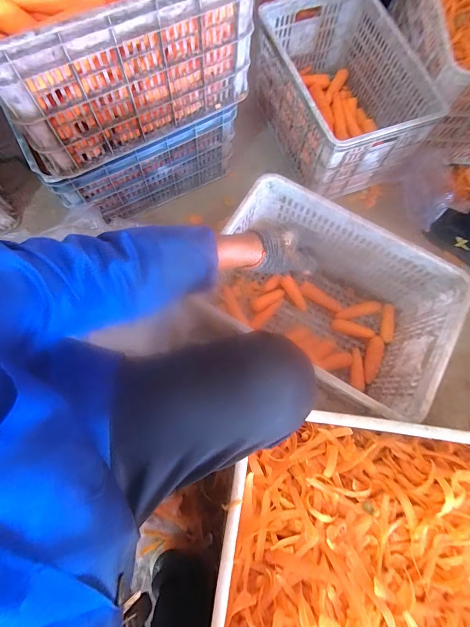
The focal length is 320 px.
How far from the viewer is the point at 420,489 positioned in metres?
0.581

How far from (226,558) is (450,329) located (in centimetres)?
59.6

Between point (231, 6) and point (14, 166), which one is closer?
point (231, 6)

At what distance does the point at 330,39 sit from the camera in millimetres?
1030

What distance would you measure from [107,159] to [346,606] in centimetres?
96.0

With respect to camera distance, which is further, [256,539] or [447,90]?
[447,90]

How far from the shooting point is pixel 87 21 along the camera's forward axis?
1.553 feet

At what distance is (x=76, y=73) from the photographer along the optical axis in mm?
538

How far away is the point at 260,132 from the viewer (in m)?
1.100

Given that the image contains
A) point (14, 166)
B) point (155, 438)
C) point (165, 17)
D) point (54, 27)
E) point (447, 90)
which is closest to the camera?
point (155, 438)

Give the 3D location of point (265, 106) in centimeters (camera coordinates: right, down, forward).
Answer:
(10.7, -70.7, 104.4)

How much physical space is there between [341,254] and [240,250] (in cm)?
48.2

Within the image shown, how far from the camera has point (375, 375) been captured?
0.843 meters

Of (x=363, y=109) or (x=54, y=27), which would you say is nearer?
(x=54, y=27)

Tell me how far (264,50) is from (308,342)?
0.916 metres

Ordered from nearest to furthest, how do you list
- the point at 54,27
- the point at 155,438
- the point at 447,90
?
the point at 155,438, the point at 54,27, the point at 447,90

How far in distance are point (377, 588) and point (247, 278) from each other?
710mm

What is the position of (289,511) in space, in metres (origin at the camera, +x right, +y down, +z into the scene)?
(0.101, 0.357, 0.585)

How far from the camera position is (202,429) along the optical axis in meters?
0.383

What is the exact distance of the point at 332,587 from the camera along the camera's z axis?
0.521m

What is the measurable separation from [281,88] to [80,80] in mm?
615

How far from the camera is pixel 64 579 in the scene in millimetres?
219

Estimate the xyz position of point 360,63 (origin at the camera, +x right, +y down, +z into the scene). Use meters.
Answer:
(0.424, -0.844, 1.020)
